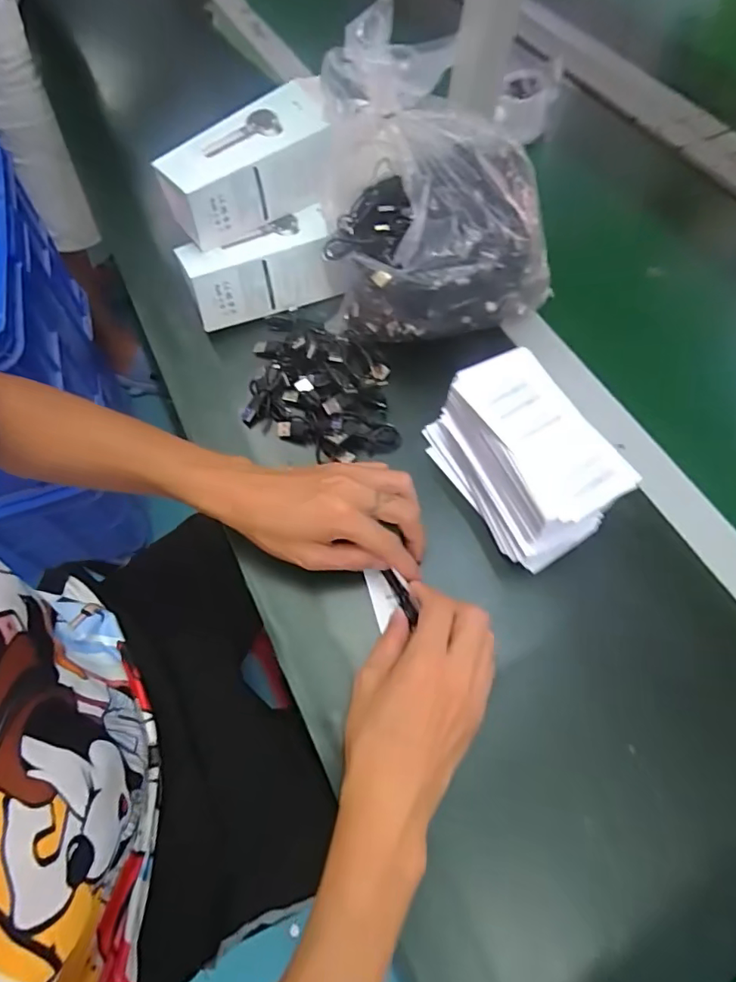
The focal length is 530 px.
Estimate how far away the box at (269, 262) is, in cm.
50.8
